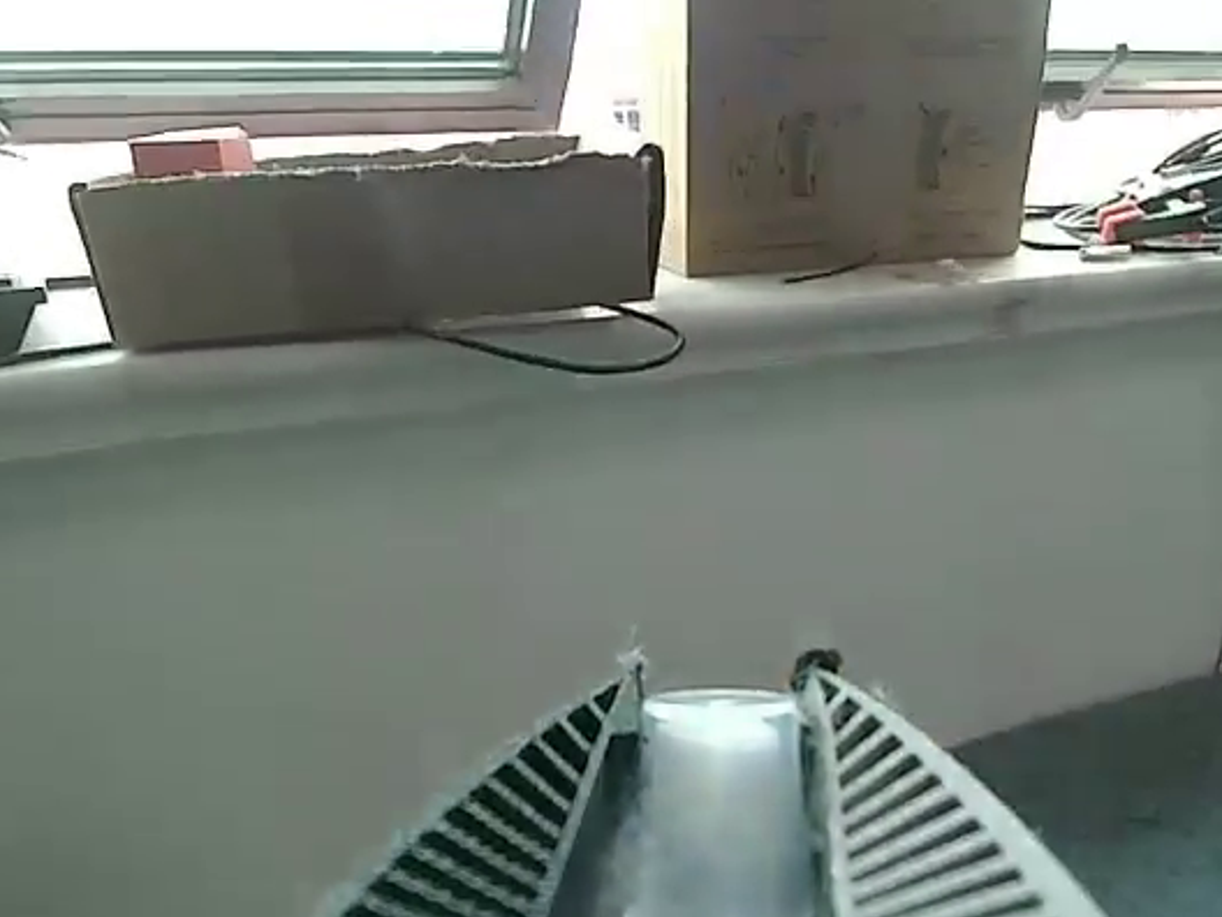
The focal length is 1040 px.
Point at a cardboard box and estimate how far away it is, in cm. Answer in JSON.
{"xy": [304, 246], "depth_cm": 33.9}
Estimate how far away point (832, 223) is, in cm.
48.7
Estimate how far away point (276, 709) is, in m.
0.42
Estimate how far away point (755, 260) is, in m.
0.48
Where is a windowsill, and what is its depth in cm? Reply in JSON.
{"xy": [89, 401], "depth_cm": 33.9}
